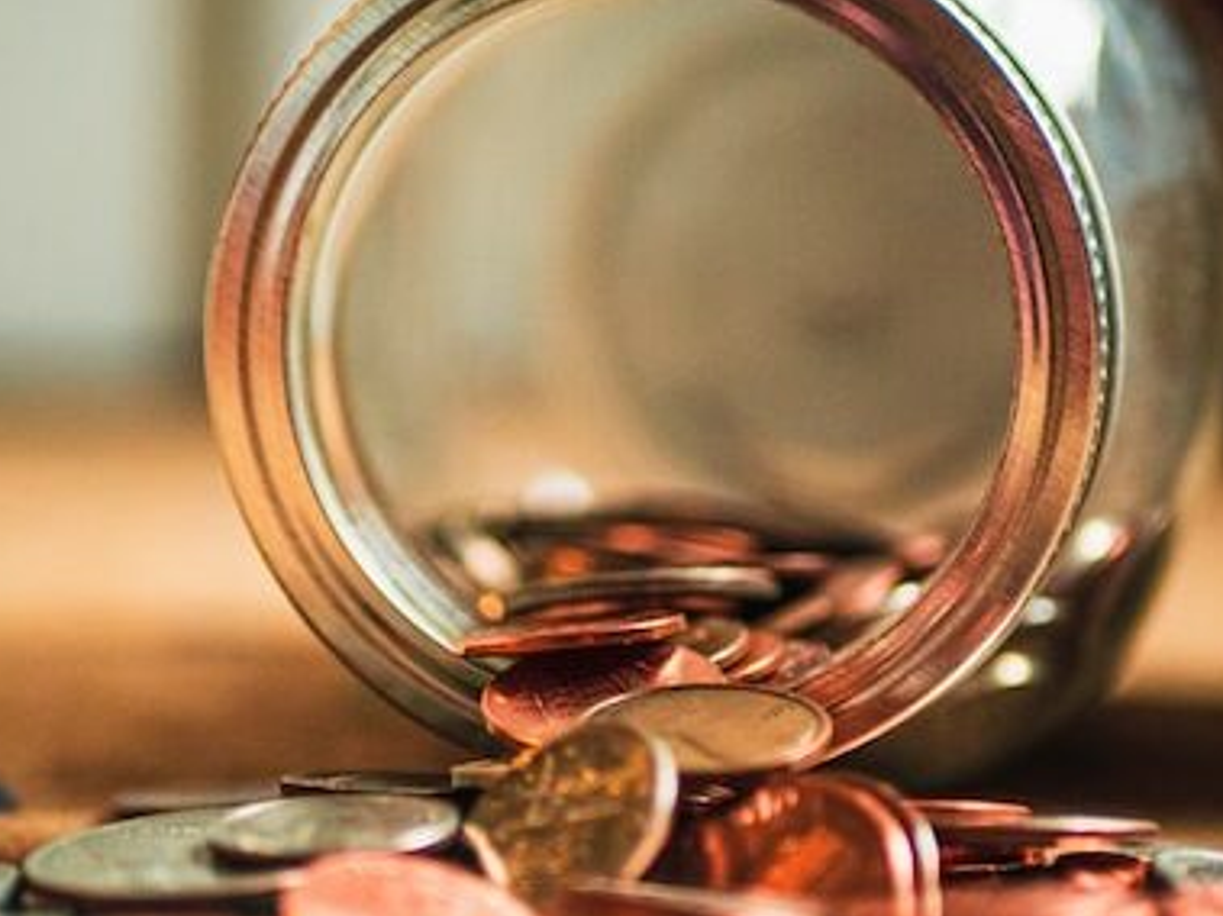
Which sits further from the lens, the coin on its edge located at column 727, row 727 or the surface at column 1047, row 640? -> The surface at column 1047, row 640 is more distant.
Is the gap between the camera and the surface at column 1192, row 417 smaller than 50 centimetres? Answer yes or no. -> Yes.
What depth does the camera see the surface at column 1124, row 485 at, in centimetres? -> 30.1 centimetres.
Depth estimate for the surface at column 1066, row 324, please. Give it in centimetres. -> About 27.0 centimetres from the camera.
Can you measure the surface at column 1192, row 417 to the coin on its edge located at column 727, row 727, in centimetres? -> They're about 7.1 centimetres apart.
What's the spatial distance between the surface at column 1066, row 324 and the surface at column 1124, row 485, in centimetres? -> 3.5 centimetres or so.
